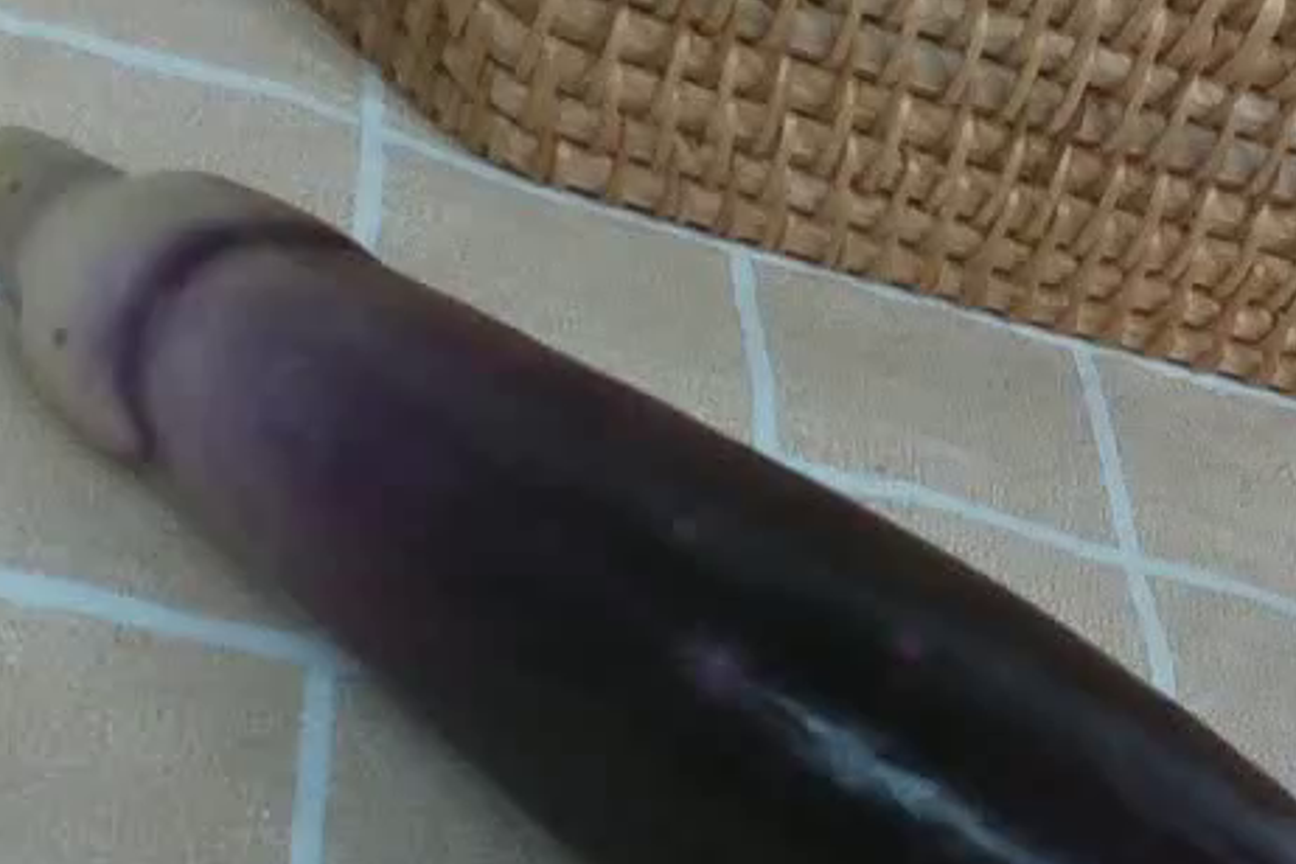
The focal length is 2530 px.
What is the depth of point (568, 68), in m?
0.285
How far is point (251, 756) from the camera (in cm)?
24.1
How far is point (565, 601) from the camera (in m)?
0.212
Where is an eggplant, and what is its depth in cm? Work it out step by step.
Location: (761, 770)
Endpoints: (545, 830), (793, 473)
Size in pixels = sqrt((793 - 545)^2 + (830 - 473)^2) = 435 px
Physical size: about 3.8 cm
Distance from the camera = focal length * physical size / size in pixels = 2530 * 3.8 / 435 = 22.1 cm
